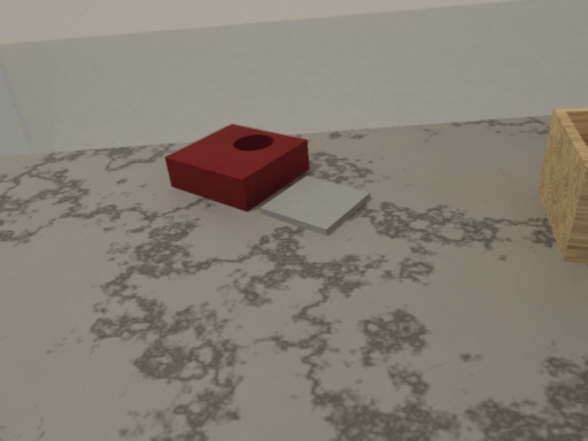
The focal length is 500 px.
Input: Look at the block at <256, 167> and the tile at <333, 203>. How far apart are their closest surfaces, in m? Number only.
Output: 0.011
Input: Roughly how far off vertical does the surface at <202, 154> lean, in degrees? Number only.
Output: 90
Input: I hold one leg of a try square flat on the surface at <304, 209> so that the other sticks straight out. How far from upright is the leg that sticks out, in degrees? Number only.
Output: 0
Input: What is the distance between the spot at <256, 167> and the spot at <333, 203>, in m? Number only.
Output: 0.071
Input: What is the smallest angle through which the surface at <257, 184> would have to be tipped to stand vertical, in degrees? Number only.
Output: 0
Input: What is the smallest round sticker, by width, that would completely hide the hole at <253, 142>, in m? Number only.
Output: 0.038
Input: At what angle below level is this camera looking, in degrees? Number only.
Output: 32
